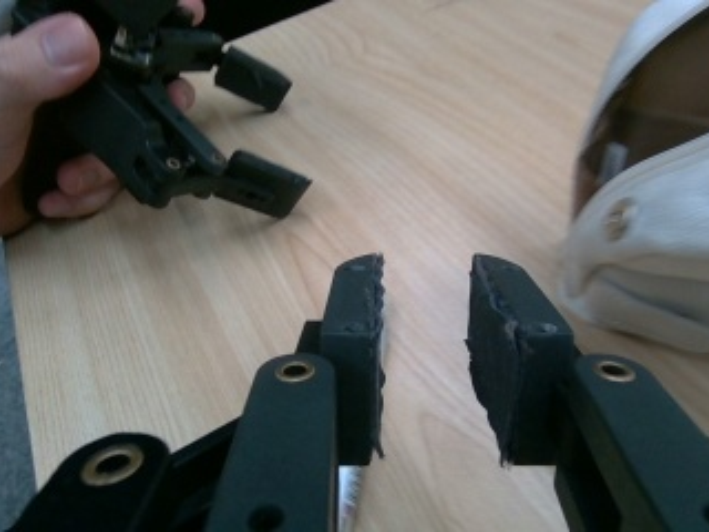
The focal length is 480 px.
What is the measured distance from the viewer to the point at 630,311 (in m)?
0.147

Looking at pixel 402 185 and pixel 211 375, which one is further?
pixel 402 185

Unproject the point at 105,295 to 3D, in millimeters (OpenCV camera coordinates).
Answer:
(-115, 14, 230)

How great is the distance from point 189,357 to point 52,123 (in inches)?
4.85

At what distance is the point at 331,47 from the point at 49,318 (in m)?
0.244

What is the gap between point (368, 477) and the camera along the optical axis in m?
0.158

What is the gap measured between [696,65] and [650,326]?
8.2 cm

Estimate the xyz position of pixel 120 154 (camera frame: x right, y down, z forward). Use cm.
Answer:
(-9.1, -4.4, 19.4)

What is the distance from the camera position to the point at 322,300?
0.678 feet

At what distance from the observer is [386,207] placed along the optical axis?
0.234 m

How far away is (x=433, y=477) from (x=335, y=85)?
0.245 m

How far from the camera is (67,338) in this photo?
21.8 cm

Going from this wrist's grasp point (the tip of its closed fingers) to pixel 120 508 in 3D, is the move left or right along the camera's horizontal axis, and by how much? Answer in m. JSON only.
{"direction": "left", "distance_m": 0.041}

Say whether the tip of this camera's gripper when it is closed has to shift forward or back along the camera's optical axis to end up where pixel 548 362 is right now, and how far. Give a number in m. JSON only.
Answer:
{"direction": "back", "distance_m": 0.041}

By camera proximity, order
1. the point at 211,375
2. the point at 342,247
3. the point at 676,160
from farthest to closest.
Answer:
the point at 342,247
the point at 211,375
the point at 676,160

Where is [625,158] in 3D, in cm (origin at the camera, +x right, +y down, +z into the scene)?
(9.6, -3.8, 16.4)

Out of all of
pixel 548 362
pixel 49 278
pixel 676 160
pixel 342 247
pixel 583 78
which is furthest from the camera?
pixel 583 78

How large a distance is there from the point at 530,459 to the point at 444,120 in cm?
22.4

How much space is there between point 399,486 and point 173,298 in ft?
0.426

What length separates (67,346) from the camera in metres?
0.215

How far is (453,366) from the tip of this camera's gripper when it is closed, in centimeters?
7.5

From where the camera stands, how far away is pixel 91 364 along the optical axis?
0.679ft

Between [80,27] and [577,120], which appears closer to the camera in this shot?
[80,27]

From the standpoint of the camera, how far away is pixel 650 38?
132mm

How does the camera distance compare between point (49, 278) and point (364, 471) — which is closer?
point (364, 471)

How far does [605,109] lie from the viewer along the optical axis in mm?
147

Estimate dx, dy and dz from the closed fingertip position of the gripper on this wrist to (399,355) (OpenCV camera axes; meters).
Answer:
(0.001, 0.028, 0.072)
